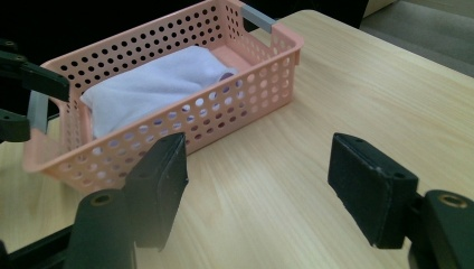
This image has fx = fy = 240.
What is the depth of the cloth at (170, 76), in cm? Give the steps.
Actual span ≈ 18.3 cm
Endpoints: (92, 113), (215, 56)
Span in the image = √((215 - 92)² + (113 - 56)²) = 136 px
Depth = focal length · actual span / span in the image = 240 · 18.3 / 136 = 32.3 cm
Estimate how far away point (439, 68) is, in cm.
32.0
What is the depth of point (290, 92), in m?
0.308
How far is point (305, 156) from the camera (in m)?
0.267
